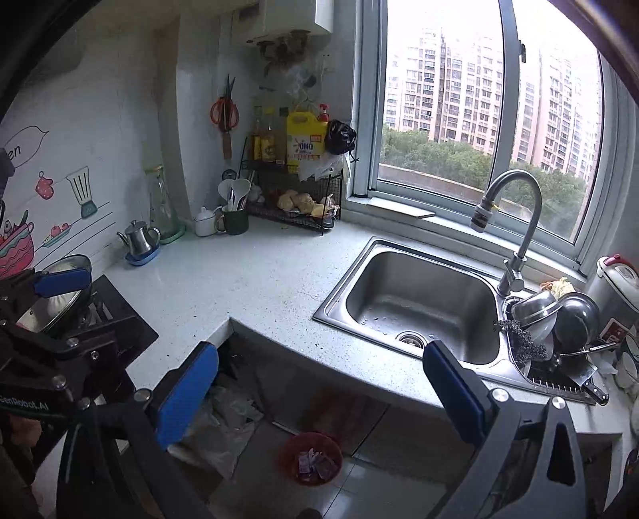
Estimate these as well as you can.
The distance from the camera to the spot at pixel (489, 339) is 19.5 inches.
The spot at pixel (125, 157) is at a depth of 21.0 inches.
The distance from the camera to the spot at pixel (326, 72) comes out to 22.8 inches.
